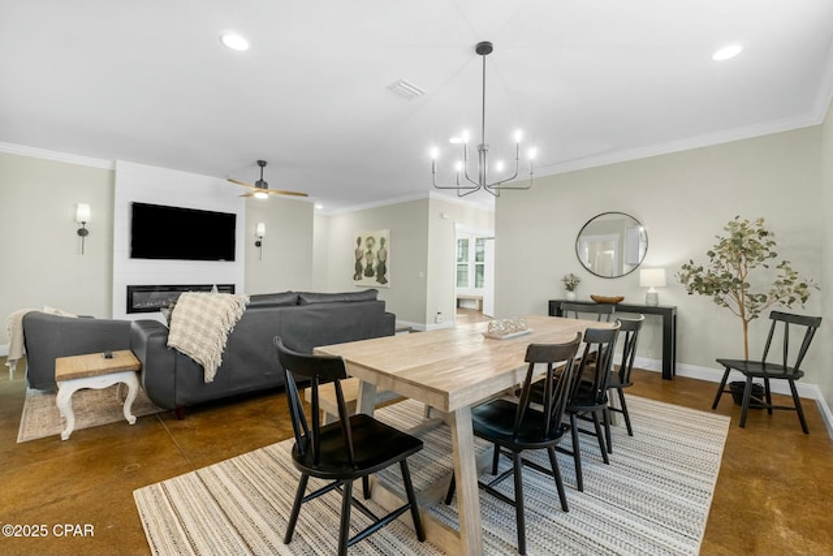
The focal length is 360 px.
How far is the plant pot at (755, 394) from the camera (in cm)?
314.6
